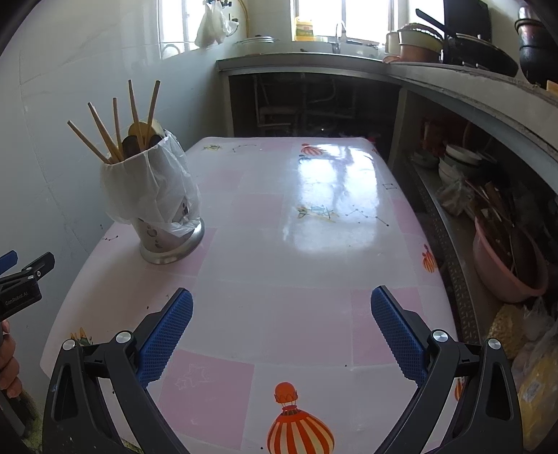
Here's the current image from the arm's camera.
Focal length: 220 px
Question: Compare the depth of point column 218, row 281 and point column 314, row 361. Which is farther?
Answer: Point column 218, row 281.

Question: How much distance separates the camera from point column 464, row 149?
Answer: 23.2 in.

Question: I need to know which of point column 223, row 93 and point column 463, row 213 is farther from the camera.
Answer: Point column 223, row 93.

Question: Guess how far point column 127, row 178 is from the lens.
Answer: 8.1 in.

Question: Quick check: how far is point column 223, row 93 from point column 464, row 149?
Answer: 51.5 in.

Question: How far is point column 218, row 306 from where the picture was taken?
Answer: 9.7 in.

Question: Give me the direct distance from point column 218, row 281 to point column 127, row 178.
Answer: 6.8 in.

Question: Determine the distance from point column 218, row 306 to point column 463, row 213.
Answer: 28.2 in.

